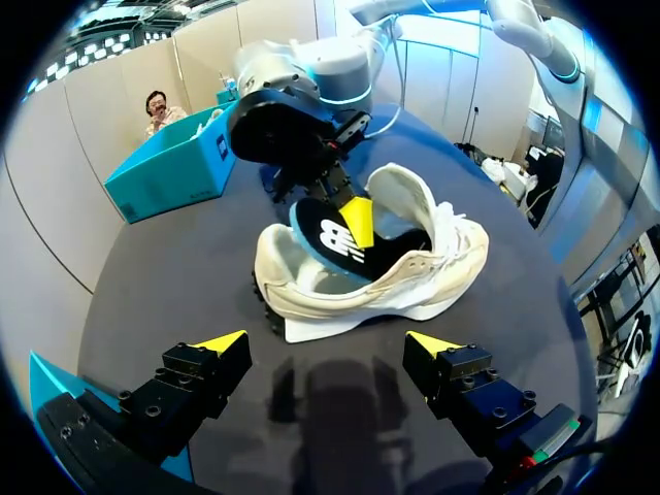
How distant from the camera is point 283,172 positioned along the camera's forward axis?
0.689 ft

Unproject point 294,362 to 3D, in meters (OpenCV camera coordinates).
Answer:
(-0.035, 0.116, 0.209)

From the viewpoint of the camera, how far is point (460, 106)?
5.194 feet

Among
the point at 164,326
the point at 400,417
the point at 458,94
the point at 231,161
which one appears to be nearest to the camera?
the point at 400,417

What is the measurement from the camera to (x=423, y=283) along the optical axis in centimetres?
19.0

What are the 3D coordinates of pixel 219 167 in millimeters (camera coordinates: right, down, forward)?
(-229, -180, 394)

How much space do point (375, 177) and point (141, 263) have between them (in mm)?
427

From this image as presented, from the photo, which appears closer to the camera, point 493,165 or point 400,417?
point 400,417

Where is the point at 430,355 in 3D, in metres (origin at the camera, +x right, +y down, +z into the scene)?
(0.040, 0.040, 0.072)

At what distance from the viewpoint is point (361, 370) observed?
200 mm

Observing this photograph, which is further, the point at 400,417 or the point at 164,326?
the point at 164,326

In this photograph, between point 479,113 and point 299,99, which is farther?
point 479,113

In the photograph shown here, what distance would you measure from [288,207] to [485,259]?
1.014 feet

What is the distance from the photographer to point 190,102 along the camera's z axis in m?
1.781

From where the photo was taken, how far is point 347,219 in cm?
17.1

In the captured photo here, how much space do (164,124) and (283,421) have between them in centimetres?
213.4

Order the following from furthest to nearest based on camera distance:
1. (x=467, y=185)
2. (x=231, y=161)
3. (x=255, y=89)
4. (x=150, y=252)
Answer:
(x=231, y=161) → (x=467, y=185) → (x=150, y=252) → (x=255, y=89)

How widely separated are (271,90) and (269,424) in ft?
1.025

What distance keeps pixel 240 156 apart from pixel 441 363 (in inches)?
7.87

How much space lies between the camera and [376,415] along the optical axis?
0.168 m

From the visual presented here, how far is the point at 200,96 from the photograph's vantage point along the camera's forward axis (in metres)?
1.746

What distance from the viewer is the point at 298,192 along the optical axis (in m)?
0.380

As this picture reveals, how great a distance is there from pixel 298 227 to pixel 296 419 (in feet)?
0.608
